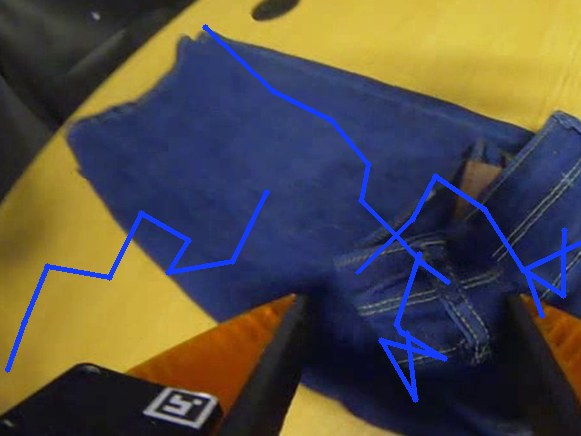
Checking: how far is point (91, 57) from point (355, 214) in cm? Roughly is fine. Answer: Somewhere around 45cm.
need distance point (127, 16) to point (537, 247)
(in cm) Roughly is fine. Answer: I'd say 56cm.
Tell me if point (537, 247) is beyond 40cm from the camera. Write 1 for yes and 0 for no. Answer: 0
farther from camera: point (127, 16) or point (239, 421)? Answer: Point (127, 16) is deeper.
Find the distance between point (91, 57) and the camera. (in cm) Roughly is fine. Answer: Point (91, 57) sits about 47cm away.
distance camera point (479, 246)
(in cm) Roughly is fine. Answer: Its depth is about 18cm.
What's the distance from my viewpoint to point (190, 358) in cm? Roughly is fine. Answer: Maybe 12cm.
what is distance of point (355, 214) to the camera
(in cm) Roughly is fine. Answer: I'd estimate 24cm.
